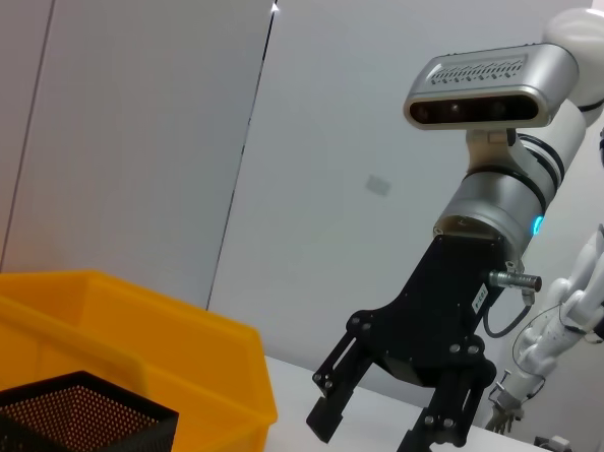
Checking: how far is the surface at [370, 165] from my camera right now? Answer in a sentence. It's 32.4 in away.
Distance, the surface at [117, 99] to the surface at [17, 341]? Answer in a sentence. My estimate is 10.0 in.
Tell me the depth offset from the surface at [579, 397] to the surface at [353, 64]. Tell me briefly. Around -65.6 in, I think.
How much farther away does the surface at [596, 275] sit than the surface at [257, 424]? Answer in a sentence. The surface at [596, 275] is 55.3 in farther back.
